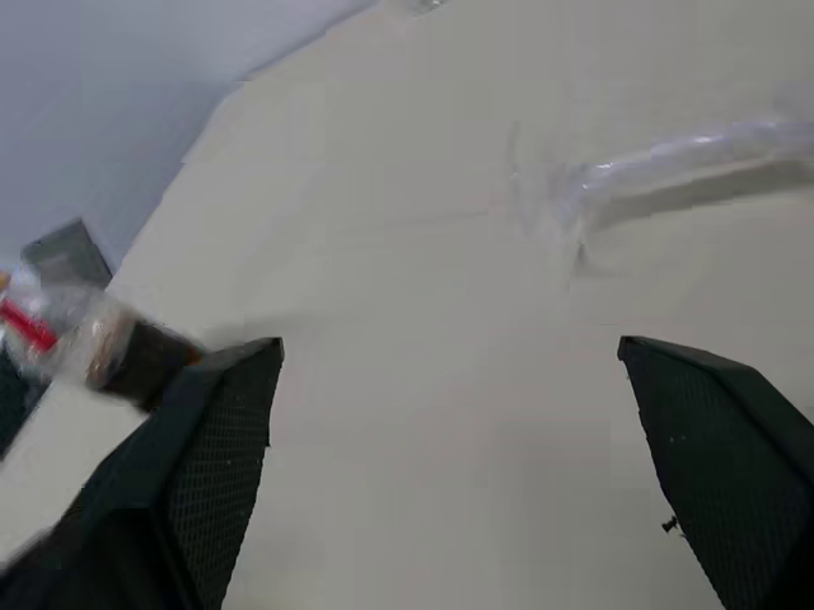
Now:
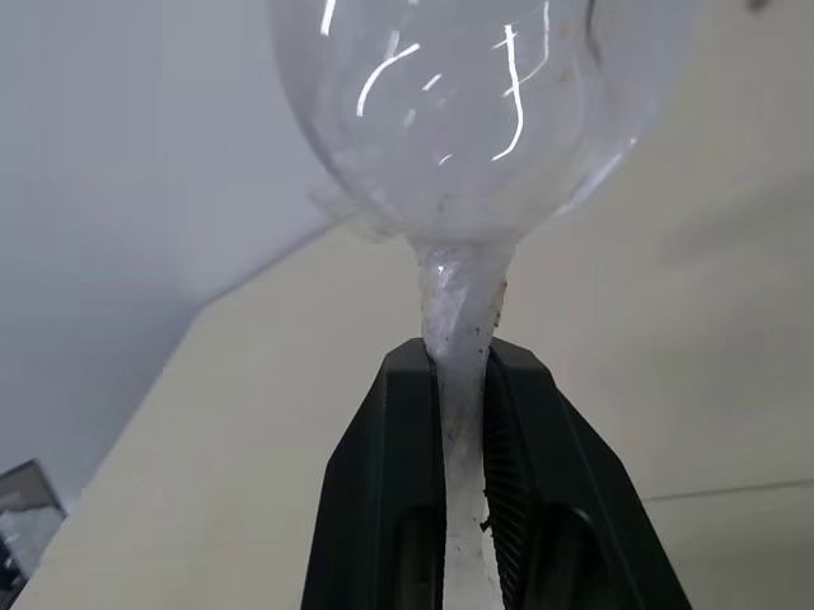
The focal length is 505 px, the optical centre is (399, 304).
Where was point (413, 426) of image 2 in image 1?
on the gripper
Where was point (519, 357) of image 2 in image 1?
on the gripper
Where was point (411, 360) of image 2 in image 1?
on the gripper
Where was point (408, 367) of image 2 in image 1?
on the gripper
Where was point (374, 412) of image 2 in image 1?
on the gripper
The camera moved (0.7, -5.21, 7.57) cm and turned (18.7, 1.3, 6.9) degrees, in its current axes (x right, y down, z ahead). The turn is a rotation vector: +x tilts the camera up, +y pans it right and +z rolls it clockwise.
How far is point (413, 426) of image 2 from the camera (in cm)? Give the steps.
Same point in image 1: it moves with the camera, so can't triangulate
Depth ≈ 6.6 cm
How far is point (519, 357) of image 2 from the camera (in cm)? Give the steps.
Same point in image 1: it moves with the camera, so can't triangulate
Depth ≈ 8.2 cm
